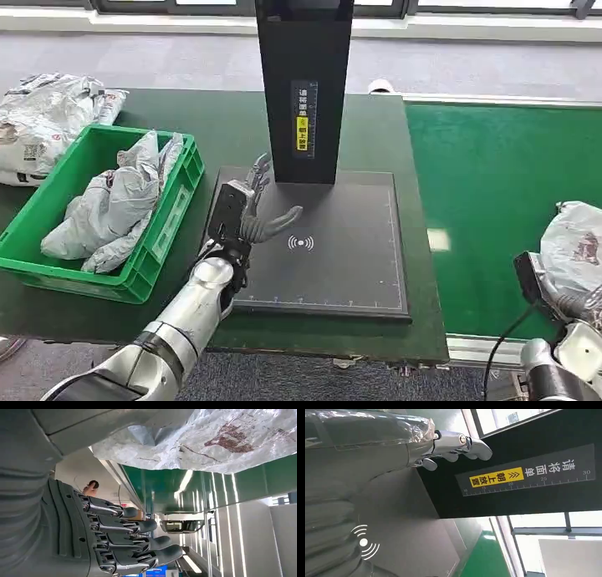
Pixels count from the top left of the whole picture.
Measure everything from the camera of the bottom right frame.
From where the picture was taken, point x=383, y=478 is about 26.1cm away.
